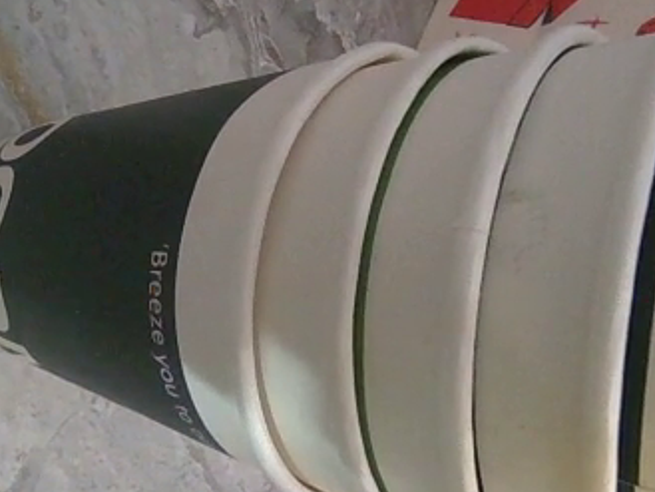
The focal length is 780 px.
When the spot at pixel (152, 174) and the spot at pixel (80, 142) are compared by distance to the camera, the closer is the spot at pixel (152, 174).
From the lens, the spot at pixel (38, 429) is about 21cm away.
Of the spot at pixel (375, 218) and the spot at pixel (152, 192), the camera is closer to the spot at pixel (375, 218).
The distance from the camera to the spot at pixel (104, 321) comes out to 13cm.
The spot at pixel (415, 323) lies at roughly 9cm from the camera.
